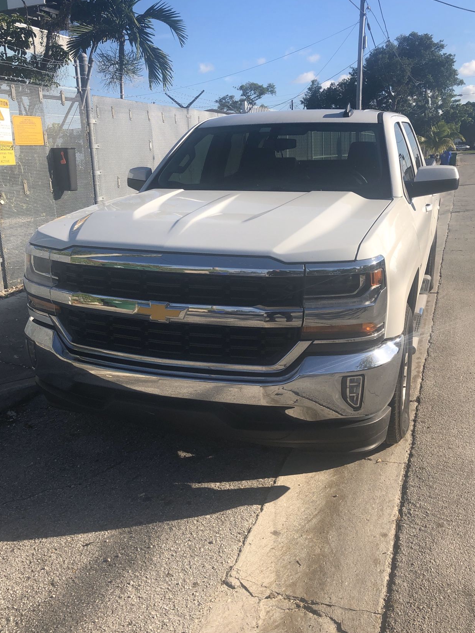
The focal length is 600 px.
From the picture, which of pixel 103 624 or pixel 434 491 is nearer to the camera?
pixel 103 624

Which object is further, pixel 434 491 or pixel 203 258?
pixel 434 491

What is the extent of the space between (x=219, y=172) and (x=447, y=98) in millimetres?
61720

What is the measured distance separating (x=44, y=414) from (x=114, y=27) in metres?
12.3

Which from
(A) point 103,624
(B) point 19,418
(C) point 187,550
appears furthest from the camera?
(B) point 19,418

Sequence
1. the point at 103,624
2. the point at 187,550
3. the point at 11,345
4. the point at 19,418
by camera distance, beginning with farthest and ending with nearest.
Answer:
the point at 11,345 → the point at 19,418 → the point at 187,550 → the point at 103,624

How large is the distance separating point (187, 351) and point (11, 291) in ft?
15.9

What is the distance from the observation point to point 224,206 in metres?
3.24

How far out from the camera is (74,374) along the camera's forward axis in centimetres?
294

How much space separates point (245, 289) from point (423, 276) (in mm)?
2753

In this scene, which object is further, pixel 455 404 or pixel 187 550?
pixel 455 404

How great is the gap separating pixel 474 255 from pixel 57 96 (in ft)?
21.4

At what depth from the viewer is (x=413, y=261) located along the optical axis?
11.4ft

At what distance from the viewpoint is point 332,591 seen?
2423mm

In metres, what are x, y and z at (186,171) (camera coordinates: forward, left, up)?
(4.39, 0.38, 1.06)

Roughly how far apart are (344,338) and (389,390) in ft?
1.30

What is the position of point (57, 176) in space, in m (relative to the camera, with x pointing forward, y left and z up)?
(7.64, 2.31, 1.79)

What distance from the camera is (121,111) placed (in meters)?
9.43

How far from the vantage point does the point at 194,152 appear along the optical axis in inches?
178

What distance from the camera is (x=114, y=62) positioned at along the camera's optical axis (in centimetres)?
1418

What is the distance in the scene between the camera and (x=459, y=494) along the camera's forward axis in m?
3.07

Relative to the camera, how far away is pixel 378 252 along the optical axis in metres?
2.63

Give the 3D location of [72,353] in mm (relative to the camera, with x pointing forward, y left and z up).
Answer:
(2986, 829, -185)
